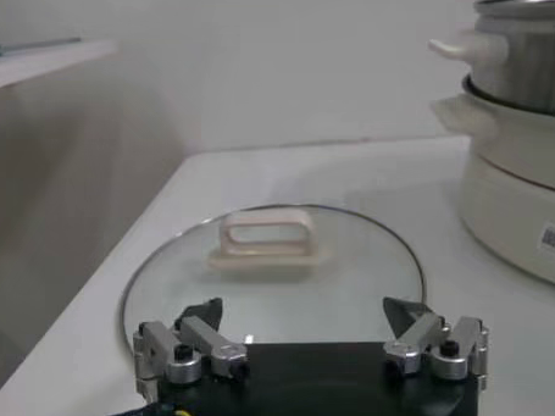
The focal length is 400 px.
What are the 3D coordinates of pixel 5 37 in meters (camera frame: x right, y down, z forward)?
(-0.466, -0.292, 0.688)

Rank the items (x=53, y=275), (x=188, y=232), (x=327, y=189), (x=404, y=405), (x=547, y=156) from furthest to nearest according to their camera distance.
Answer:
(x=53, y=275) > (x=327, y=189) > (x=188, y=232) > (x=547, y=156) > (x=404, y=405)

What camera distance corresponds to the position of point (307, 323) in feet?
1.095

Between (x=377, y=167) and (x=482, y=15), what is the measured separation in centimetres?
28.4

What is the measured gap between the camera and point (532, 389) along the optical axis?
260 mm

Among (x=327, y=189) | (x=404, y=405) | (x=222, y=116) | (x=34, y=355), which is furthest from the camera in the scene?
(x=222, y=116)

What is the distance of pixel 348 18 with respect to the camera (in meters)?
0.624

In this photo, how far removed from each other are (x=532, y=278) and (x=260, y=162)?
16.86 inches

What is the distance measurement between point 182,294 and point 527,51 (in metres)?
0.350

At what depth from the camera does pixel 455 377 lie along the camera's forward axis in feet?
0.477

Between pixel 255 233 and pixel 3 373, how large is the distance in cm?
109.3

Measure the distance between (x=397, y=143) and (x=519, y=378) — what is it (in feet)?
1.544

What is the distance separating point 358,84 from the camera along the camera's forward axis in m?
0.667

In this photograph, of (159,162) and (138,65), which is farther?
(159,162)

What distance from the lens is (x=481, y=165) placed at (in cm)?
37.4

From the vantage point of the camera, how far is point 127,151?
0.759 metres

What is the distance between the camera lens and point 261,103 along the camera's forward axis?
69.6 cm

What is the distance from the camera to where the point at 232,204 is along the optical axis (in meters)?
0.544

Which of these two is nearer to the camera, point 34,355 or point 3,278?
point 34,355

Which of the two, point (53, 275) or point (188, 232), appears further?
point (53, 275)

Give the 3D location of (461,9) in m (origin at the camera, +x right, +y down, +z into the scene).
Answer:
(0.279, -0.301, 0.601)

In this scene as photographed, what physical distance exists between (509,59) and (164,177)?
0.618 m

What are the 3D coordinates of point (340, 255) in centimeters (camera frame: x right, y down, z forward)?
(6.5, 4.9, 40.9)
